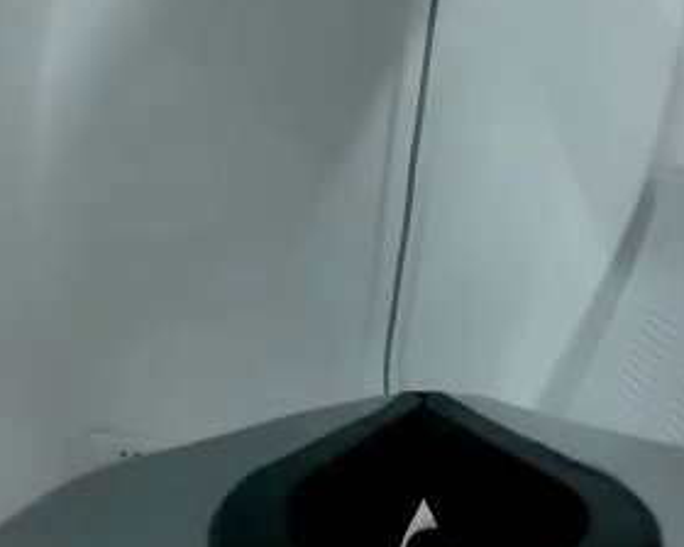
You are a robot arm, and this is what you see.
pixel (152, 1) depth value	21.8 cm
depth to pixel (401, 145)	28.8 cm
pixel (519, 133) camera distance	29.5 cm
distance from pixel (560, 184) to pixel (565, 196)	1.6 cm
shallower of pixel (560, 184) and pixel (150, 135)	pixel (150, 135)
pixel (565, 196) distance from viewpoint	33.1 cm
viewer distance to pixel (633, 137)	31.1 cm
